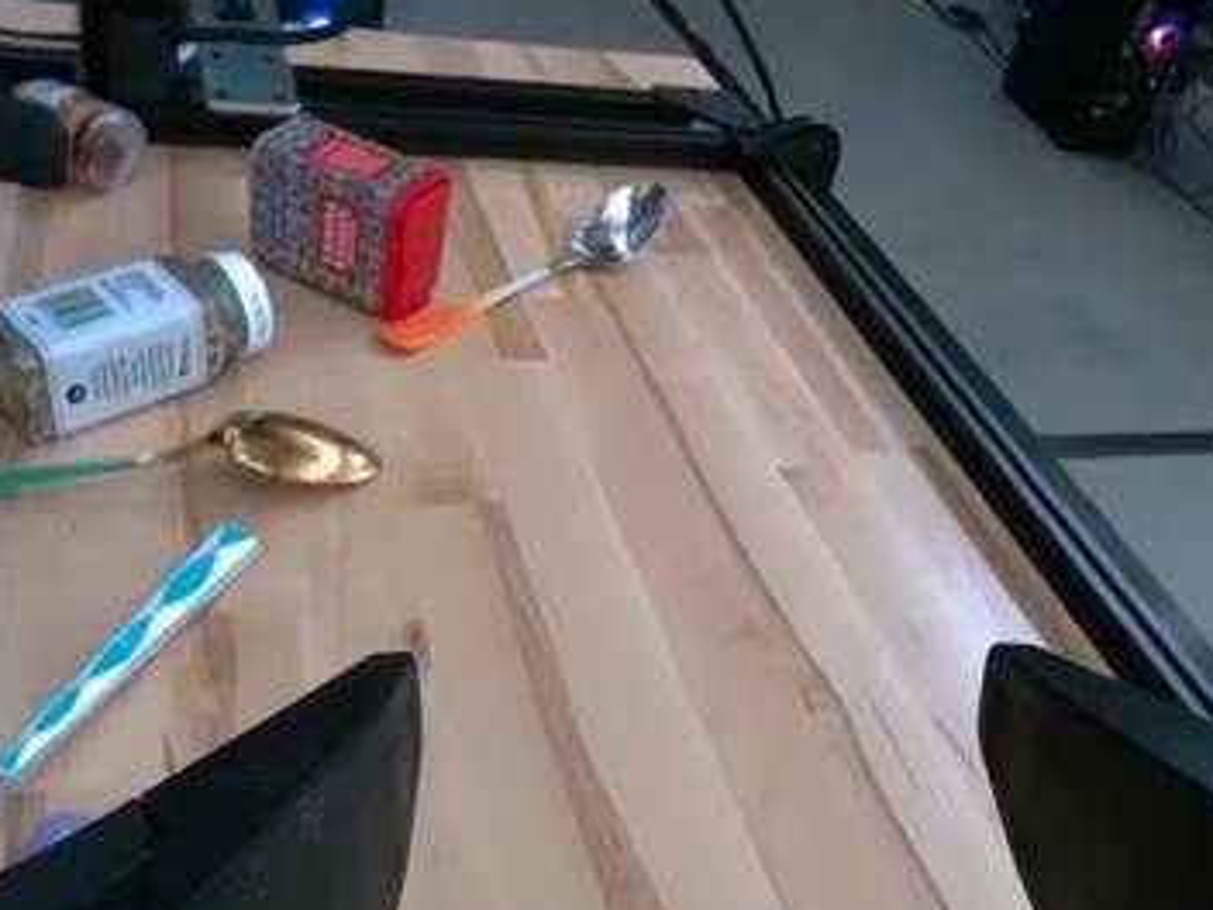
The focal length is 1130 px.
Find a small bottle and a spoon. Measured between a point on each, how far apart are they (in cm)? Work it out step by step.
Small bottle: pixel (101, 342), depth ~ 42.0 cm
Spoon: pixel (622, 222), depth ~ 60.1 cm
Difference in the image plane ~ 21.6 cm
Depth difference = 60.1 - 42.0 = 18.1 cm
Distance = sqrt(difference in the image plane**2 + depth difference**2) = sqrt(21.6**2 + 18.1**2) = 28.2 cm
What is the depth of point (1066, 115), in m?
3.33
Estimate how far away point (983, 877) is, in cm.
37.7
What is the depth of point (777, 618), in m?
0.44
